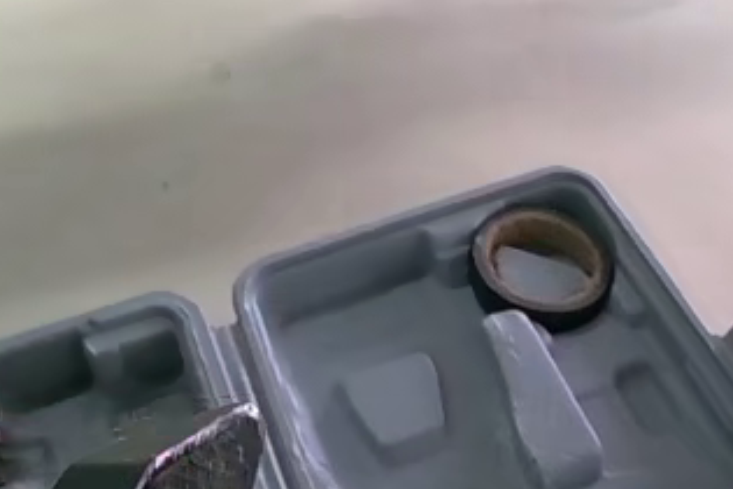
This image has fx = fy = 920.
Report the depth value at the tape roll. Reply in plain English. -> As far as I can tell, the tape roll is 28.7 cm from the camera.
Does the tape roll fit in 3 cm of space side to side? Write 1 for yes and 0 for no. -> 0
